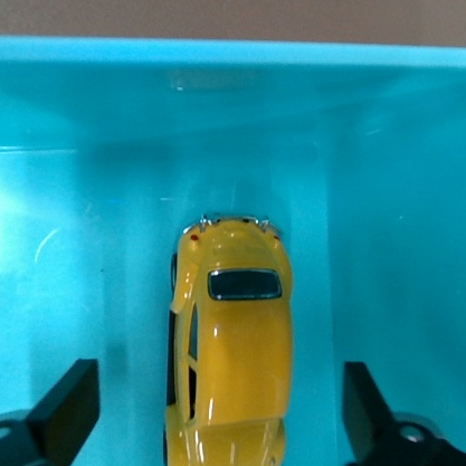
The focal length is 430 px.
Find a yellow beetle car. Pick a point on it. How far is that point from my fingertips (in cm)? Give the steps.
Where the fingertips would meet: pixel (222, 372), depth ≈ 16.4 cm
Yellow beetle car: pixel (229, 368), depth ≈ 14.1 cm
Forward = object depth - fingertip depth = 14.1 - 16.4 = -2.3 cm
Right of the fingertips ≈ 0.4 cm
Down from the fingertips ≈ -1.0 cm
Straight-line distance = √(forward² + right² + down²) = √((-2.3)² + 0.4² + (-1.0)²) = 2.5 cm
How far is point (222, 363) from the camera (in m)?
0.141
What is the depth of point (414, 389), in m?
0.150
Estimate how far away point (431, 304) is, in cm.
13.8
